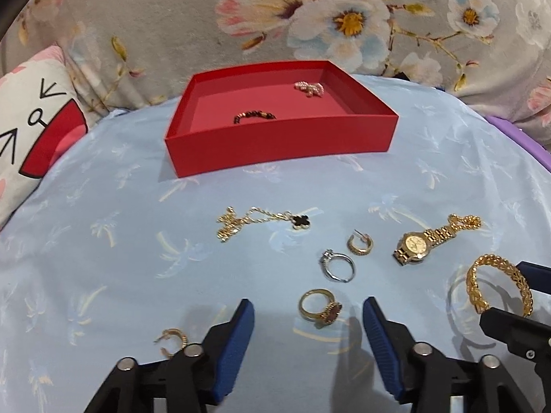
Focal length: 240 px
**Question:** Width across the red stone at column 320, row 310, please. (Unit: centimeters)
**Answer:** 2.5 cm wide.

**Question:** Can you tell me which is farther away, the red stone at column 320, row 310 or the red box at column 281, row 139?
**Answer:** The red box is further away.

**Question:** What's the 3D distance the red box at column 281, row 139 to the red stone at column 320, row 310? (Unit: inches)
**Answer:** About 6.5 in, straight-line.

